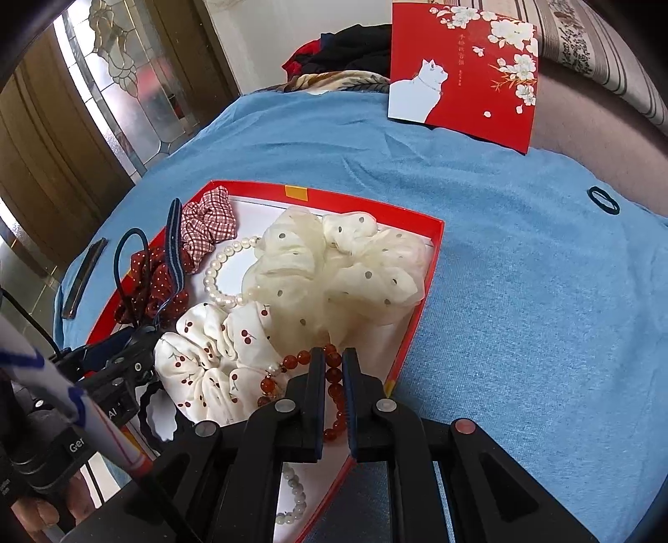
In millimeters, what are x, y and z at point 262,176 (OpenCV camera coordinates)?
(-86, -143, 298)

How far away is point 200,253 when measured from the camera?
0.207 meters

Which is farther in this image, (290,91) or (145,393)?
(290,91)

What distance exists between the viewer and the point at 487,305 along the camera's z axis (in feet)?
0.519

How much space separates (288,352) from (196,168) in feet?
1.325

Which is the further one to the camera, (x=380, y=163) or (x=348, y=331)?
(x=380, y=163)

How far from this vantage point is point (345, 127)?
35.1cm

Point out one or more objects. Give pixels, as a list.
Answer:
- red bead bracelet (334, 390)

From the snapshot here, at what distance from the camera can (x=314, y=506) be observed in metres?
0.107

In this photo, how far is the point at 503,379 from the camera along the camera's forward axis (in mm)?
129

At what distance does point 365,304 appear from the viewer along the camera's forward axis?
0.139m

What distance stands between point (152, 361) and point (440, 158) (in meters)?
0.351

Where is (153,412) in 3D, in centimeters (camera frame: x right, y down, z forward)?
(-13.7, 9.6, 14.6)

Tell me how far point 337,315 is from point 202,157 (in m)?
0.458

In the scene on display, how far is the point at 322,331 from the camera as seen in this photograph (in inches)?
5.84

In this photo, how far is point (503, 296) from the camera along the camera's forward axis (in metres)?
0.158

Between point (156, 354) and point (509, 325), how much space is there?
23.7cm
